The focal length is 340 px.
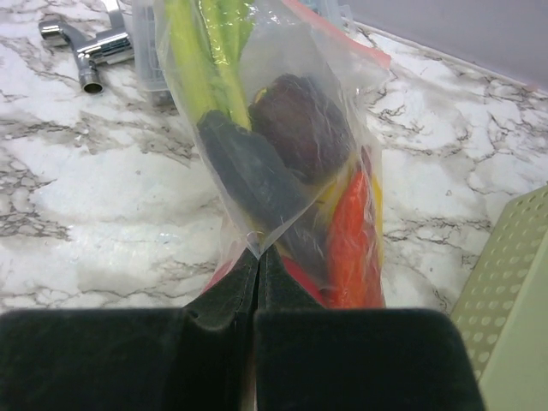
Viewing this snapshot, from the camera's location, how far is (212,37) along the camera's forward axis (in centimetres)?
22.2

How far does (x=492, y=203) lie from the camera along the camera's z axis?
355 millimetres

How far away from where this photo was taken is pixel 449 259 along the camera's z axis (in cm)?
33.2

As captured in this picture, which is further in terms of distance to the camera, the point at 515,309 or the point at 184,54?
the point at 515,309

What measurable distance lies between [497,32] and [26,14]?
501mm

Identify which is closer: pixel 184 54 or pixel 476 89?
pixel 184 54

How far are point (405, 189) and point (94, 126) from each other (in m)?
0.313

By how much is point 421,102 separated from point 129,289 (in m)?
0.356

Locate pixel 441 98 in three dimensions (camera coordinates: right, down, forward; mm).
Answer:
(188, -124, 381)

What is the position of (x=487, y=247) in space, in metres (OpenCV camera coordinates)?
(0.210, 0.040, 0.331)

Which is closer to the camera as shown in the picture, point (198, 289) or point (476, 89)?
point (198, 289)

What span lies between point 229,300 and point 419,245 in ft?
0.952

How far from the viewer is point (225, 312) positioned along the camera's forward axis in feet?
0.253

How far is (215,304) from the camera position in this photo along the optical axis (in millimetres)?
83

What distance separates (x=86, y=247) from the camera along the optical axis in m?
0.290

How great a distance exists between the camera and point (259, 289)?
95 millimetres

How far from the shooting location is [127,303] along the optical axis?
28.3 centimetres

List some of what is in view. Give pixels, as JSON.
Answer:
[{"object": "fake food", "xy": [295, 125]}, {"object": "firmer pink zipper strip", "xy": [338, 32]}, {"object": "zip-top bag", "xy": [274, 77]}]
